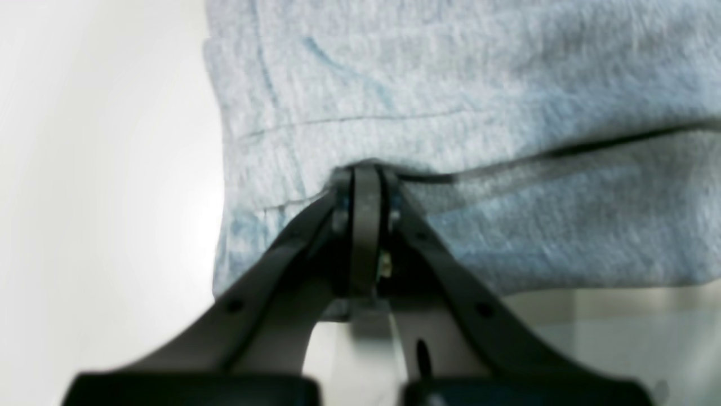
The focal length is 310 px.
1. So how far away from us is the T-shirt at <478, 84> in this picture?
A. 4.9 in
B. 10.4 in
A.
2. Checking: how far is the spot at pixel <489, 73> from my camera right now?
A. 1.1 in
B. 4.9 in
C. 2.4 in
B.
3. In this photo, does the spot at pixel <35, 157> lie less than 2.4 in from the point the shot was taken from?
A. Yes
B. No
B.
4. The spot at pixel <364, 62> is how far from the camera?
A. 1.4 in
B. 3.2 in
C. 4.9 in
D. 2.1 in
C.
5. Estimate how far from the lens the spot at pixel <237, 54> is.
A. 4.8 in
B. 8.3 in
A.
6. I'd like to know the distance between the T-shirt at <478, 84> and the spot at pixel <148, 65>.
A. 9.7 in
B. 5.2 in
B.
